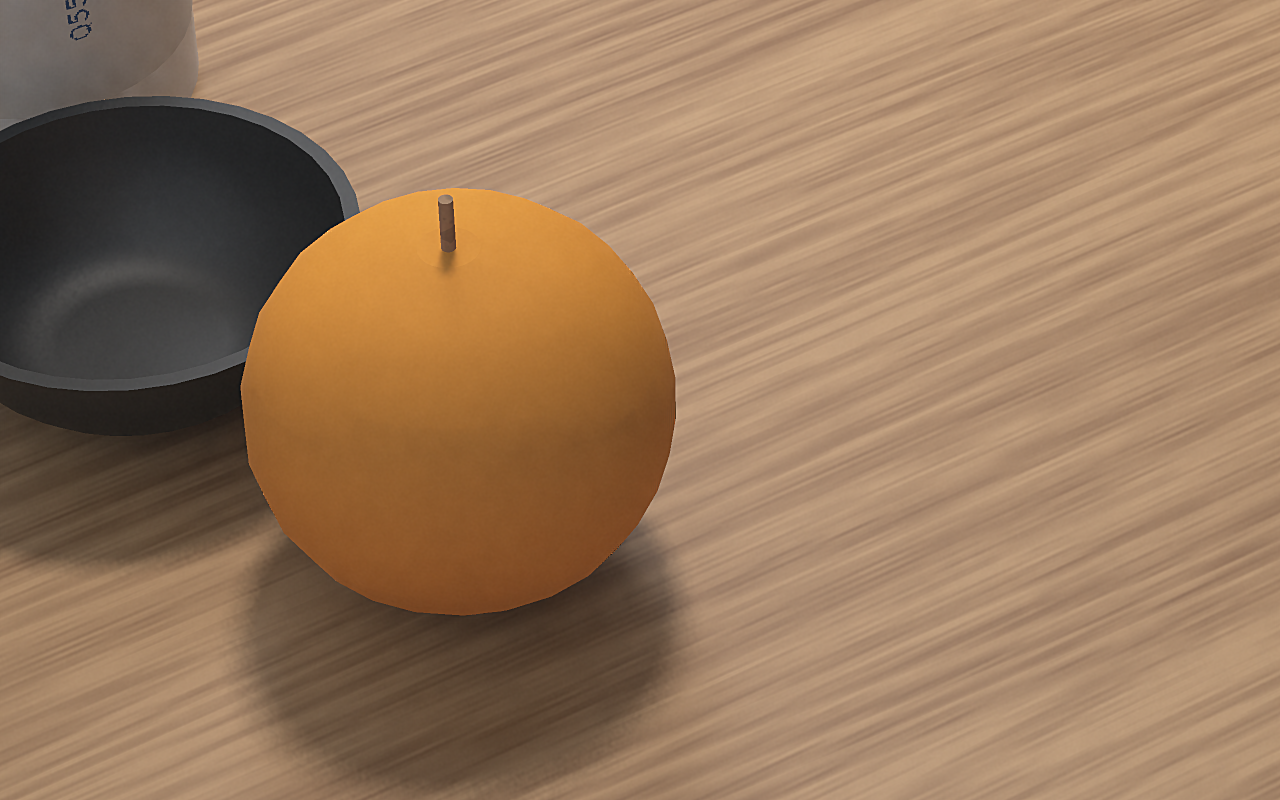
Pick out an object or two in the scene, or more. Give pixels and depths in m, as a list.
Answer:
- bowl [148, 255]: 0.790 m

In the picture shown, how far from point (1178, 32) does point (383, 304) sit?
0.23m

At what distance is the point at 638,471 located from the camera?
69.7 centimetres

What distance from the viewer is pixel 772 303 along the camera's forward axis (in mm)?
784

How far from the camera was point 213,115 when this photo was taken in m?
0.79

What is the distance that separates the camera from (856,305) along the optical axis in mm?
783

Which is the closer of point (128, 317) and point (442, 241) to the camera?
point (442, 241)

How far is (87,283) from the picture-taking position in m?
0.79

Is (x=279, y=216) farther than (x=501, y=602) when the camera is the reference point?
Yes

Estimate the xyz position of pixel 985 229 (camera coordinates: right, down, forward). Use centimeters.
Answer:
(6.6, -3.2, 79.9)

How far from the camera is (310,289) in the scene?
2.277ft

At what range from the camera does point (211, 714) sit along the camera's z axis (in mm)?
707

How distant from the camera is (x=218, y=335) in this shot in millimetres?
775

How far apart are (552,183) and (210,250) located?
6.9 centimetres

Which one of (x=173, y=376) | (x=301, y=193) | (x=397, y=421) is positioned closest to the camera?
(x=397, y=421)

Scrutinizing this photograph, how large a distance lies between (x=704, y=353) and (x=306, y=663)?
0.10 m

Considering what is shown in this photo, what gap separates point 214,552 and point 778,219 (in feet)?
0.44

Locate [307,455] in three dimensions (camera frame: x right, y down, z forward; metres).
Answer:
(-0.054, 0.009, 0.687)
